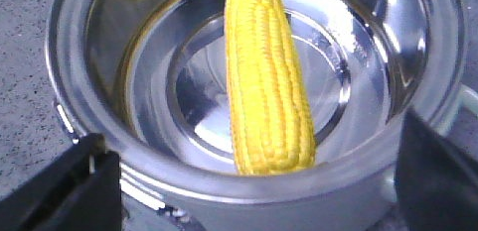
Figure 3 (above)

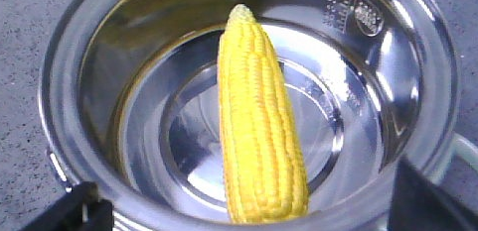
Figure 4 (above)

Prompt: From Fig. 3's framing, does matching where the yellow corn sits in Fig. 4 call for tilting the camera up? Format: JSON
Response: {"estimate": "yes"}

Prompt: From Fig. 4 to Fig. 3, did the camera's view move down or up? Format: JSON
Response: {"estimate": "down"}

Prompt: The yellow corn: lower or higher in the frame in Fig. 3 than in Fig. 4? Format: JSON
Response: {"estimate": "higher"}

